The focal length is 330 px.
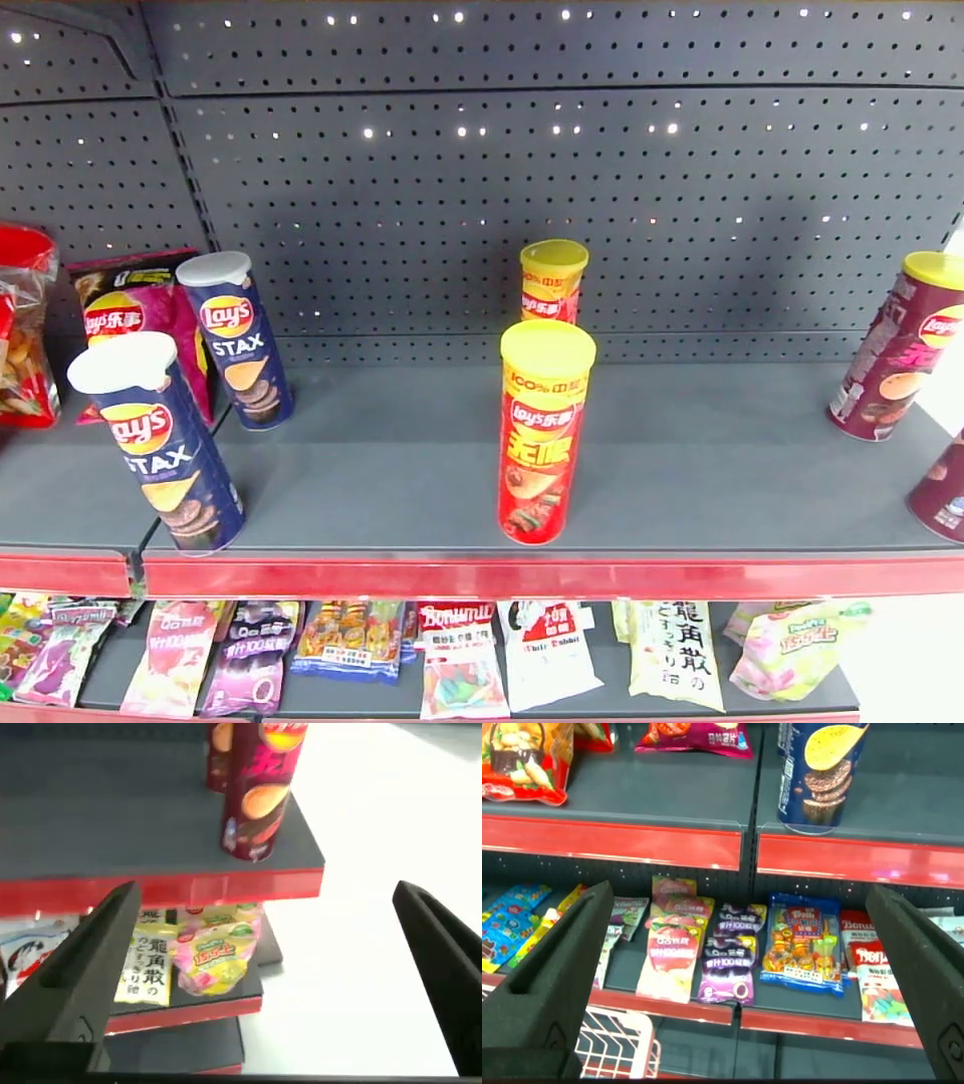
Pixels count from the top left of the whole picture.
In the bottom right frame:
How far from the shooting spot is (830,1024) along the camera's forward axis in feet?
2.068

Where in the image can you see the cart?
(613,1049)

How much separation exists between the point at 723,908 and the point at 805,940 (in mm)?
194

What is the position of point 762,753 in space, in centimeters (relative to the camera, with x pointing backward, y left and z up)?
(-47.0, -5.5, 20.9)

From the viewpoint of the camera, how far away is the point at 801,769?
29.6cm

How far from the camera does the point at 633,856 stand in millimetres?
362

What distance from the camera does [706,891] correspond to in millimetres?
790

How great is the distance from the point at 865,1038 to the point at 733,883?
415 mm

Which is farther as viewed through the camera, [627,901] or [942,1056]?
[627,901]

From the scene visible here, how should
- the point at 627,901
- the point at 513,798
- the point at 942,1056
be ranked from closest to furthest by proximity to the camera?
the point at 942,1056
the point at 513,798
the point at 627,901

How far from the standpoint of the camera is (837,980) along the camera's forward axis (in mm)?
645

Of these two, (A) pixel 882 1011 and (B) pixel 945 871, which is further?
(A) pixel 882 1011

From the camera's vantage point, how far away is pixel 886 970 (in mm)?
657

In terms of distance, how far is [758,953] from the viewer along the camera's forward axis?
698mm

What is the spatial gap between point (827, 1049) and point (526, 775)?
0.801 m

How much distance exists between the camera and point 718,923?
0.737m

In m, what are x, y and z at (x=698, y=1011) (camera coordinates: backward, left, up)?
(-0.634, 0.048, -0.207)

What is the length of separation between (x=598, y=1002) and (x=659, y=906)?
237 mm
